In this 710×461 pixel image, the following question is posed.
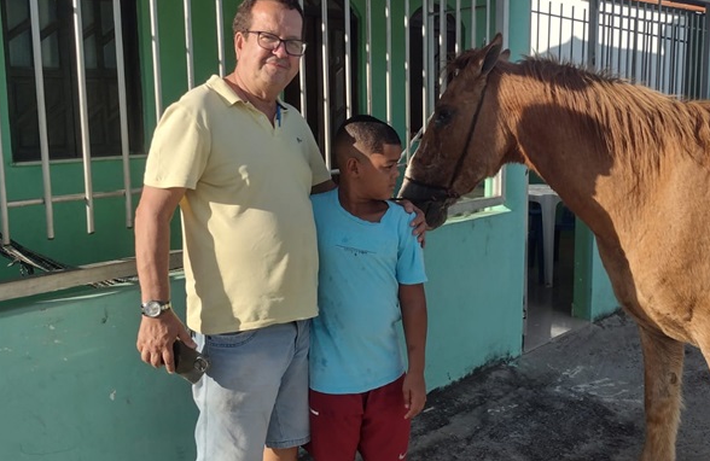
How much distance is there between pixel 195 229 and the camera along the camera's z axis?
1825mm

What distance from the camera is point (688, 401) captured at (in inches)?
150

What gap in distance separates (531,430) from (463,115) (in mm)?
1809

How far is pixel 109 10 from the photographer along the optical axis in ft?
14.1

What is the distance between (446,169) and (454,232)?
1.32m

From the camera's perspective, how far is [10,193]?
387 cm

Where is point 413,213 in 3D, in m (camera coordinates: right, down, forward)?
(0.19, -0.06, 2.10)

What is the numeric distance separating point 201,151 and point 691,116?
1851 millimetres

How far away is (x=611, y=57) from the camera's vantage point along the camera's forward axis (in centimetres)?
519

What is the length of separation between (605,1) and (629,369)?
293cm

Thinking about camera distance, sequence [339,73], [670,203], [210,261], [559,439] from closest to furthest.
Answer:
1. [210,261]
2. [670,203]
3. [559,439]
4. [339,73]

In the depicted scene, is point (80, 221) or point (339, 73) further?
point (339, 73)

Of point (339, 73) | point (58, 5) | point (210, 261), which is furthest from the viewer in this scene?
point (339, 73)

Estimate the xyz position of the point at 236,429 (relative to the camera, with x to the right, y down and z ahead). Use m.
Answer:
(-0.34, 0.57, 1.86)

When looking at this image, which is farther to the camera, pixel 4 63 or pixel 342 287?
pixel 4 63

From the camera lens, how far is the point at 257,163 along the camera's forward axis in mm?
1807

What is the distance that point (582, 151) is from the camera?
97.3 inches

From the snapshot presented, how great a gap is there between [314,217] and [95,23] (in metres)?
3.01

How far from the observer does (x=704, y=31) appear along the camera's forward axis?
20.0 feet

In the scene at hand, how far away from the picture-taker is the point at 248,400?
6.09ft

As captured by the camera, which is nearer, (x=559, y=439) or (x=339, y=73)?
(x=559, y=439)

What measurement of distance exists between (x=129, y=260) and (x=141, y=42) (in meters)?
2.32

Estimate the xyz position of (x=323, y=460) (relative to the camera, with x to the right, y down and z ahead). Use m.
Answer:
(-0.10, 0.71, 2.02)
